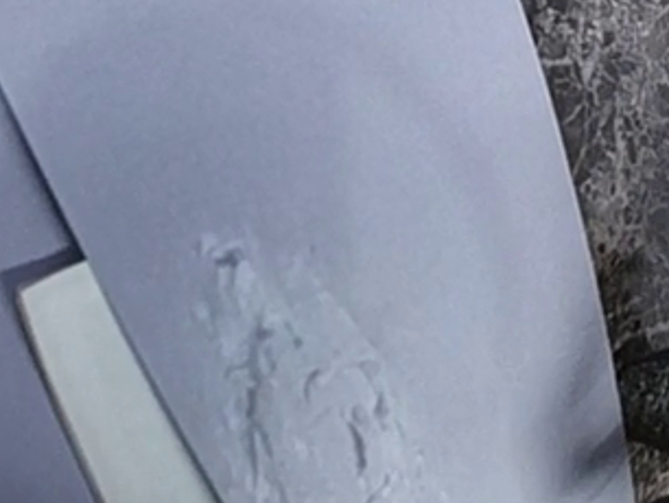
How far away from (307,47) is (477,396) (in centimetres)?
5.9

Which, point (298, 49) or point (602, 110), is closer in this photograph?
point (298, 49)

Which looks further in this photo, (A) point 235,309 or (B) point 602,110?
(B) point 602,110

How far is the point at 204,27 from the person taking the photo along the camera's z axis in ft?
0.30

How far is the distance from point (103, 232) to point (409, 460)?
0.06 m

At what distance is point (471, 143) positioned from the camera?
0.12m

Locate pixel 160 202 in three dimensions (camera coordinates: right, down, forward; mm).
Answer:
(-20, -6, 87)

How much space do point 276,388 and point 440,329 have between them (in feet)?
0.10

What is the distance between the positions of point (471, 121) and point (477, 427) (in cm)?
4.9

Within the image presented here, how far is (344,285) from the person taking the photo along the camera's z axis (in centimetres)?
10.2

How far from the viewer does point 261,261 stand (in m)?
0.09

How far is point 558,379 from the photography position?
129 millimetres

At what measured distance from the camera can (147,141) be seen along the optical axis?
0.282ft

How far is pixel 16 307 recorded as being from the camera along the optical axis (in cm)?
7.7

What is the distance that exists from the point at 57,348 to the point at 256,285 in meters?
0.03

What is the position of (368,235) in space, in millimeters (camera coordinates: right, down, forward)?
(5, -2, 104)

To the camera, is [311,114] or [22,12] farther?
[311,114]

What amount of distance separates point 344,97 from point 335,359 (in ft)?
0.12

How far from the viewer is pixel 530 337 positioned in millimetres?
124

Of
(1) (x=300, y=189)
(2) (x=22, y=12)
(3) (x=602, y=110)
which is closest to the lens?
(2) (x=22, y=12)

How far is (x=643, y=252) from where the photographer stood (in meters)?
0.15

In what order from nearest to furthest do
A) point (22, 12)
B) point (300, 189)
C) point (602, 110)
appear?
point (22, 12) → point (300, 189) → point (602, 110)

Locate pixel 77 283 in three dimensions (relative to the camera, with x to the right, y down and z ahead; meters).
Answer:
(-0.029, 0.003, 0.081)
